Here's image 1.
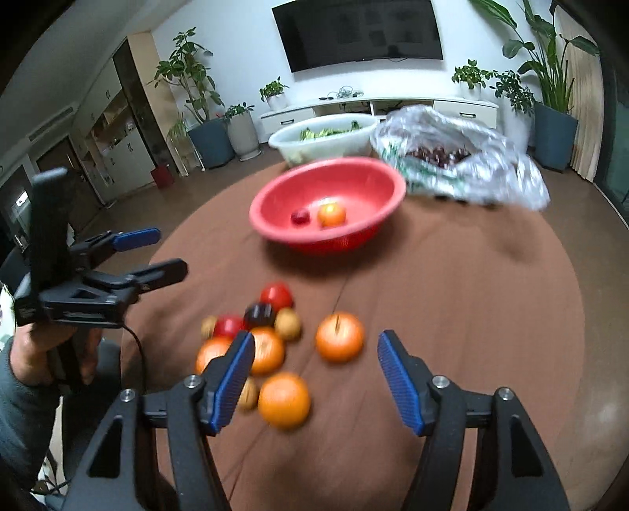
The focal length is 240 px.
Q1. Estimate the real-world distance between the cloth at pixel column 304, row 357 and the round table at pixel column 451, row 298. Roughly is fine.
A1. 0.15 meters

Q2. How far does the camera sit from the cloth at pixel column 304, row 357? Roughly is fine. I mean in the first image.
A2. 0.20 meters

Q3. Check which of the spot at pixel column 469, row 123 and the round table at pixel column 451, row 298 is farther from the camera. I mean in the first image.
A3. the spot at pixel column 469, row 123

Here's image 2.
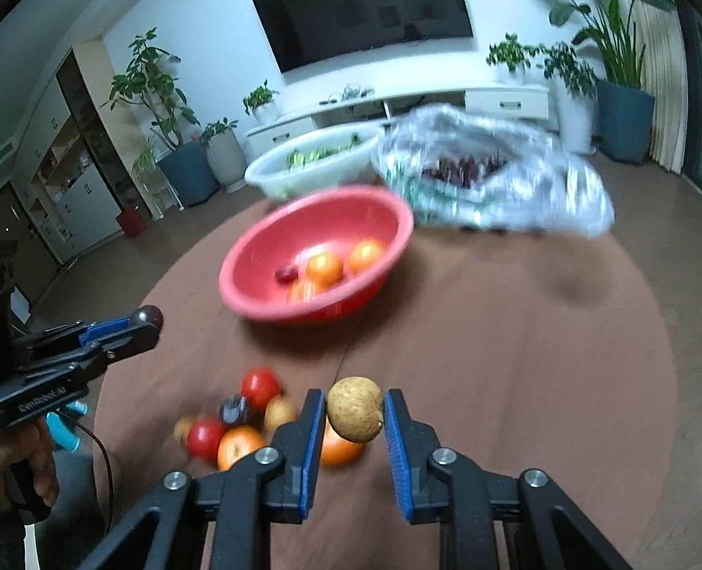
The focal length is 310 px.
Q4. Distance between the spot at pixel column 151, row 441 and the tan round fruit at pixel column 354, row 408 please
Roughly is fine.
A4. 0.25 meters

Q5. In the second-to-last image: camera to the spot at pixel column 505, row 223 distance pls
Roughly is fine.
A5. 0.25 meters

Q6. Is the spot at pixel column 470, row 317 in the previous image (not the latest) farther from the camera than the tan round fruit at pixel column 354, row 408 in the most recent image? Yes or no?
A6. yes

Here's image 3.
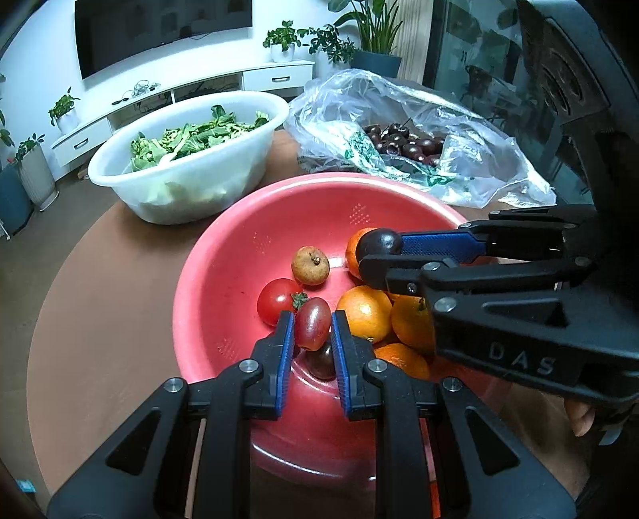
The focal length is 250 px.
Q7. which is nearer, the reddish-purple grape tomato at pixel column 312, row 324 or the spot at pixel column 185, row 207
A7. the reddish-purple grape tomato at pixel column 312, row 324

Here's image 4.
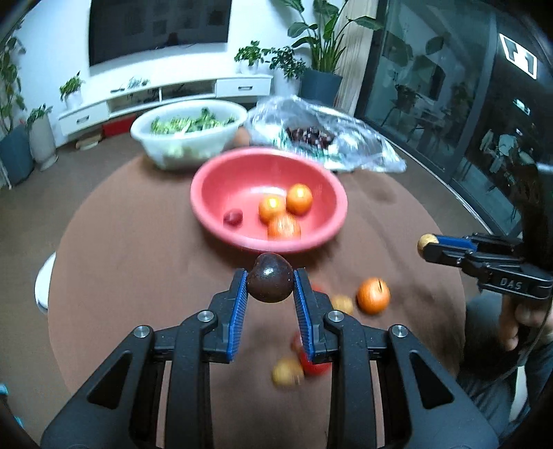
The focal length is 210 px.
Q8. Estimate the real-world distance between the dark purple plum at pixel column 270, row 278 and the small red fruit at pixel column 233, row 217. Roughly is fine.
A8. 0.19 meters

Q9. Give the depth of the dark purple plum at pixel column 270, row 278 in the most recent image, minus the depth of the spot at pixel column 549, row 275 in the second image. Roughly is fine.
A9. -0.13 meters

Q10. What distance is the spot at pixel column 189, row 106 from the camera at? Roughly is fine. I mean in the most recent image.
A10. 0.47 meters

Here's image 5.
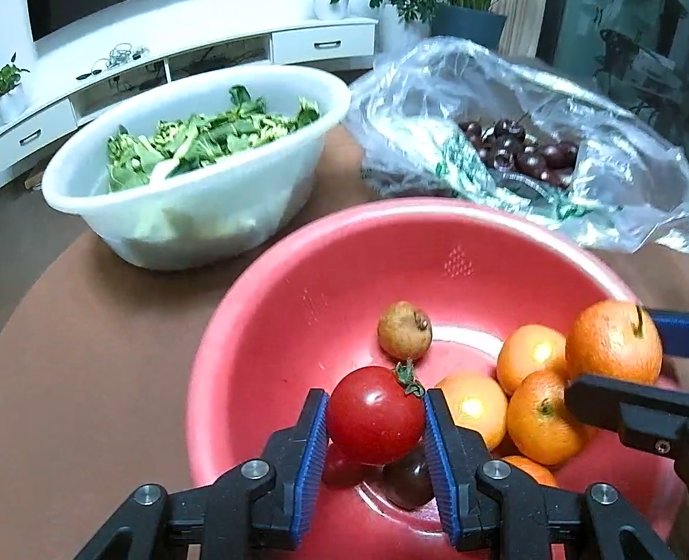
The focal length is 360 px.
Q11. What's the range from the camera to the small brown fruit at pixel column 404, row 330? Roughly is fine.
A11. 0.18 meters

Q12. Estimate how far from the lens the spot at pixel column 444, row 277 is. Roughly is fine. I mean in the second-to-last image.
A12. 0.27 meters

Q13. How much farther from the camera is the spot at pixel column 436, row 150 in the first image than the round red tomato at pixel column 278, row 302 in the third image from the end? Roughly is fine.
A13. 0.19 meters

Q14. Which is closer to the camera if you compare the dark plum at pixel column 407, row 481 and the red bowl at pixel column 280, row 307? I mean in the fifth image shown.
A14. the dark plum

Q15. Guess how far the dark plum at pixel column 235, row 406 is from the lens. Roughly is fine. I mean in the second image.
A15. 0.19 meters

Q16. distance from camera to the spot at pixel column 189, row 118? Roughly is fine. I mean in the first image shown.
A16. 2.05 meters

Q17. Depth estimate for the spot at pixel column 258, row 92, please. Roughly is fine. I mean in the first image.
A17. 1.81 meters

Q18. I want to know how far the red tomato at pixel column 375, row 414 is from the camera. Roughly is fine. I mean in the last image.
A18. 0.11 meters

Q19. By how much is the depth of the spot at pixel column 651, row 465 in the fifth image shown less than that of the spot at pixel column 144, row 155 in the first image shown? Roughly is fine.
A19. 2.37 meters

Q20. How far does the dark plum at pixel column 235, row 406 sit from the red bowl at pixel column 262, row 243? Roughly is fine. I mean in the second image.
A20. 0.20 meters

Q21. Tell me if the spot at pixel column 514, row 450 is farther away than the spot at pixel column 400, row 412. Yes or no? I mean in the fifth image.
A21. yes

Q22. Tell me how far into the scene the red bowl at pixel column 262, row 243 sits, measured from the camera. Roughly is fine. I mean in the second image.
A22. 0.34 meters

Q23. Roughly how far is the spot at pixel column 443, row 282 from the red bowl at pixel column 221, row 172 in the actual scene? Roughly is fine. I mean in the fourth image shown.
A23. 0.42 meters

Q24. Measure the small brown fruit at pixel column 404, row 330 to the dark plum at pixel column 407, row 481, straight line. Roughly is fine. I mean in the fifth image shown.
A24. 0.08 meters

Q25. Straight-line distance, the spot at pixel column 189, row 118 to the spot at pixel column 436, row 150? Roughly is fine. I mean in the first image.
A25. 2.81 meters

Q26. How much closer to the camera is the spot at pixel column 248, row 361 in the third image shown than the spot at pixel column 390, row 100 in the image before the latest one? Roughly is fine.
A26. 2.11 meters

